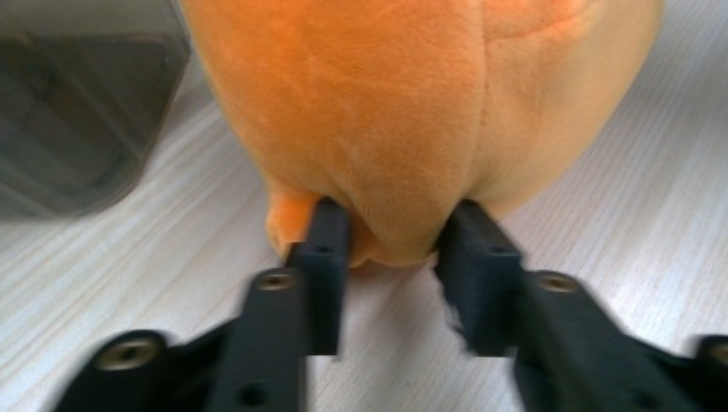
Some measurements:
- Tell me the distance from the viewpoint to point (624, 251). Use mm. Return JSON.
- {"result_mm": 132}
- Could you figure out which of point (416, 349) and the orange plush at (404, 103) is farther away? Return JSON.
- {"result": "point (416, 349)"}
- In terms of depth, which comes first from the camera: point (325, 88) or point (74, 64)? Return JSON.
- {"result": "point (325, 88)"}
- For this image, is point (33, 345) less than 200 millimetres away from the camera? Return JSON.
- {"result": true}
